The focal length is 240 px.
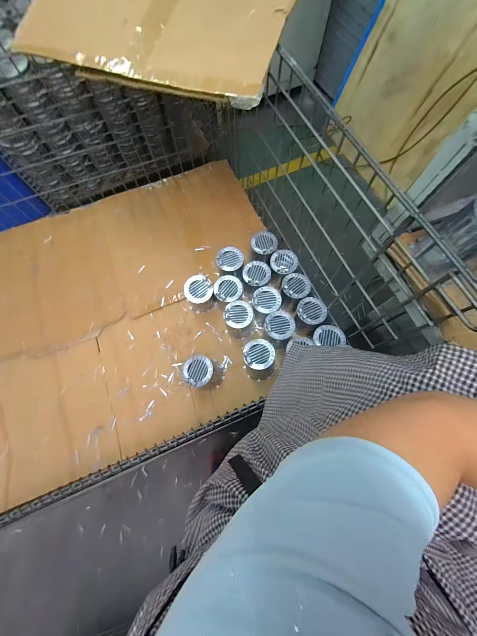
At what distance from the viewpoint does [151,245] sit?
0.92 metres

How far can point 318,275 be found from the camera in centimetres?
70.6

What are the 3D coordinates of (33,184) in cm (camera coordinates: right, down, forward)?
(-98.8, -64.5, 116.4)

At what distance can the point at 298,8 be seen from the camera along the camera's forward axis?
1.09 meters

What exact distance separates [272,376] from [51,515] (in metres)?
1.08

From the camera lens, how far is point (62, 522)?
97.5 centimetres

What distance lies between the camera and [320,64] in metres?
1.61

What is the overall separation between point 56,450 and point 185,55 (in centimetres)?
116.2

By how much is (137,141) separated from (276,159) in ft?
3.02

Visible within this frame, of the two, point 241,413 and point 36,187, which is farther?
point 36,187

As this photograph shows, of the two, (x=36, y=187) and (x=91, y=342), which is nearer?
(x=91, y=342)

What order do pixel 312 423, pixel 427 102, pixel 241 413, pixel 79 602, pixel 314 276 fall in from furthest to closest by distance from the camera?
pixel 427 102
pixel 79 602
pixel 314 276
pixel 241 413
pixel 312 423

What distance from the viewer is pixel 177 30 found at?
623 mm

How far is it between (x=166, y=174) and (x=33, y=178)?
0.68 meters

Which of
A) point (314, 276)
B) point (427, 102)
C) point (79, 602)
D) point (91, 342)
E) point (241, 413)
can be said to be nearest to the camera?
point (241, 413)

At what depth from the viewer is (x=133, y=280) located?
34.00 inches

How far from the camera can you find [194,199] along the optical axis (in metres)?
1.00

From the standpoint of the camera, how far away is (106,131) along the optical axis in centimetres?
114.7

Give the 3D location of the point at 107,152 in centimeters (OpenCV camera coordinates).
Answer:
(-66.5, -83.7, 122.2)

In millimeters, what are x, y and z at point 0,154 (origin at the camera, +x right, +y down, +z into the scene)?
(-997, -684, 1011)

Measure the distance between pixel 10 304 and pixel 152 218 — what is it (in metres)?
0.59

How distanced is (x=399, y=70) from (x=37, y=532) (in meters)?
2.60

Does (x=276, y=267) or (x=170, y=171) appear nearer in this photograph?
(x=276, y=267)
